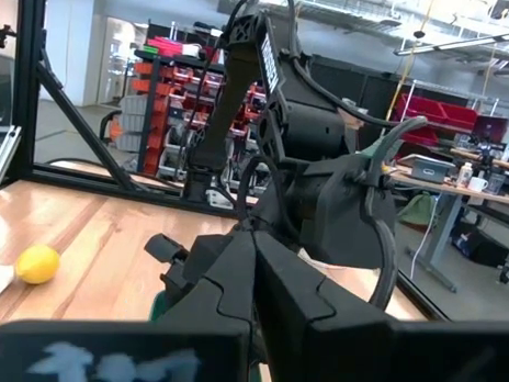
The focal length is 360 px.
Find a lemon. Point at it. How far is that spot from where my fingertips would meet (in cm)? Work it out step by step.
Where the fingertips would meet: pixel (250, 244), depth ≈ 10.9 cm
Lemon: pixel (37, 260), depth ≈ 37.6 cm
Forward = object depth - fingertip depth = 37.6 - 10.9 = 26.7 cm
Right of the fingertips ≈ -20.1 cm
Down from the fingertips ≈ 6.3 cm
Total distance = √(forward² + right² + down²) = √(26.7² + (-20.1)² + 6.3²) = 34.0 cm
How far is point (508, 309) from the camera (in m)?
2.27
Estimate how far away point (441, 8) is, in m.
3.95
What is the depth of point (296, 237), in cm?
25.8
